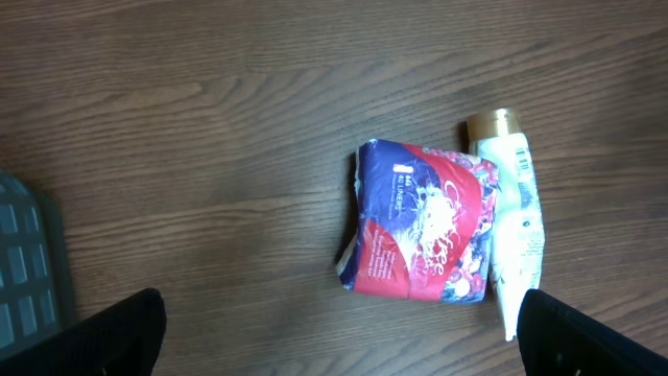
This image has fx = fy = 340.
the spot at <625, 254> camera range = 359 mm
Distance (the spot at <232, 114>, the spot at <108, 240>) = 168 mm
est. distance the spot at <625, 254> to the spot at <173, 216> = 470 mm
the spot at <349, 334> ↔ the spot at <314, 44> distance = 294 mm
